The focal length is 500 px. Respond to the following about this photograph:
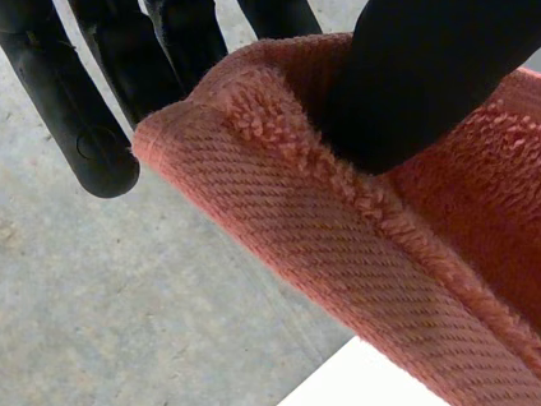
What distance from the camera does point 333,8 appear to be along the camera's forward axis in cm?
83.6

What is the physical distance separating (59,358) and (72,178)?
0.778 ft

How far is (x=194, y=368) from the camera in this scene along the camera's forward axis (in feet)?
2.254

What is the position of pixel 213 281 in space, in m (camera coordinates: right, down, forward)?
(-0.081, 0.111, 0.712)

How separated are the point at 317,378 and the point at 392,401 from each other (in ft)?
0.620

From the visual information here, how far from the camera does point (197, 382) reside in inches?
26.99

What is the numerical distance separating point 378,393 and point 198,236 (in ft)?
1.024

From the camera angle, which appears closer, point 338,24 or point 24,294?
point 24,294

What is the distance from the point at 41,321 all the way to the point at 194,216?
0.244m

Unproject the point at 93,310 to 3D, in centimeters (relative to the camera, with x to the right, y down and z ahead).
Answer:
(-23.5, 14.3, 65.6)

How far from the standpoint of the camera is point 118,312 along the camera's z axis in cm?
66.5

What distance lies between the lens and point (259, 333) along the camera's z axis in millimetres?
722

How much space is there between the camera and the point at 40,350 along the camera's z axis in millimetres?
629

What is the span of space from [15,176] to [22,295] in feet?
0.514

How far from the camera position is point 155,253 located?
69.1 centimetres

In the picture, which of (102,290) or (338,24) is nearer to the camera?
(102,290)

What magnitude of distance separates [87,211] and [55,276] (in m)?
0.095

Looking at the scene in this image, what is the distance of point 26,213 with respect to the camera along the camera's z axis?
0.645 meters

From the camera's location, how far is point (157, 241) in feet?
2.278

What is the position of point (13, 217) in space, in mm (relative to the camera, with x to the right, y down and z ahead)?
(-338, 20, 639)

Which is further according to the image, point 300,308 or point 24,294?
point 300,308
